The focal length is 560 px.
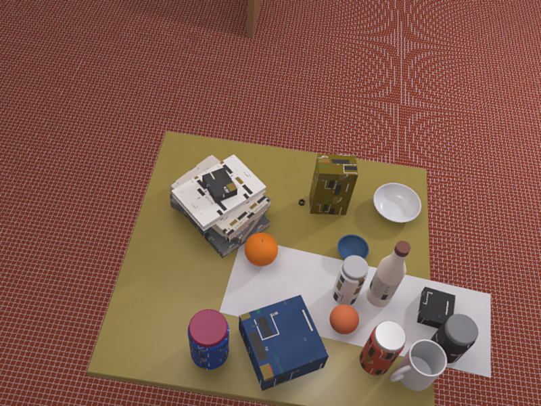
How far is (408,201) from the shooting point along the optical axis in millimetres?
1505

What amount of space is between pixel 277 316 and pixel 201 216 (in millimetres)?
300

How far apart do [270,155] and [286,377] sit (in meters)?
0.640

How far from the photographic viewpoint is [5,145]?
234.1cm

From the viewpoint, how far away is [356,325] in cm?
124.8

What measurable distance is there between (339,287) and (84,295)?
108.5cm

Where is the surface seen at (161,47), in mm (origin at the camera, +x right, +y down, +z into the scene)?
(-538, -768, 2756)

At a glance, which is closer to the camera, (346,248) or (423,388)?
(423,388)

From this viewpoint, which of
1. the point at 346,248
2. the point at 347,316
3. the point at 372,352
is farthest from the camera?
the point at 346,248

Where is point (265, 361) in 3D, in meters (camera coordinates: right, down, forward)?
(-0.010, 0.328, 1.158)

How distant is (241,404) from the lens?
5.894 feet

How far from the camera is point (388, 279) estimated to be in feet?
3.999

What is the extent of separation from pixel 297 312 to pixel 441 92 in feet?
6.017

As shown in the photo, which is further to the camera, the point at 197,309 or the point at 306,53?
the point at 306,53

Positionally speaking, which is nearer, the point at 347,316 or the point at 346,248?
the point at 347,316

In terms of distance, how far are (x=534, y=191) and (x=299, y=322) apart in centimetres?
160.8

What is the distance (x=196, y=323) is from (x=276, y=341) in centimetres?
18.0

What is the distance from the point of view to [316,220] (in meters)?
1.461

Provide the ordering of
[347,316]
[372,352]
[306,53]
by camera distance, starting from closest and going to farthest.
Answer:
[372,352], [347,316], [306,53]

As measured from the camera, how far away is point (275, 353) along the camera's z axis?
46.02 inches

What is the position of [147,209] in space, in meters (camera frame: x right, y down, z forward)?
(-0.319, 0.017, 1.446)

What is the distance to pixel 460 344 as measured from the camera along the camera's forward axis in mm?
1169

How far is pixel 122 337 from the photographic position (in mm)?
1246
